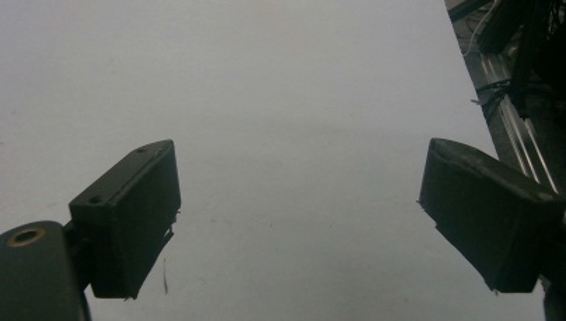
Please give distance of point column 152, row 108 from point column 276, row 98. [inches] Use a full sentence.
Measured point to point, point column 152, row 108 and point column 276, row 98 are 3.0 inches apart.
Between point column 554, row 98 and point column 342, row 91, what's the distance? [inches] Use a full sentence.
A straight line from point column 554, row 98 to point column 342, row 91 would be 48.2 inches long.
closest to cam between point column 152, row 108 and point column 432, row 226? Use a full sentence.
Of point column 152, row 108 and point column 432, row 226, the lower depth value goes to point column 432, row 226.
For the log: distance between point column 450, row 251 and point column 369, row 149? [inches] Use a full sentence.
Point column 369, row 149 lies at a distance from point column 450, row 251 of about 2.5 inches.
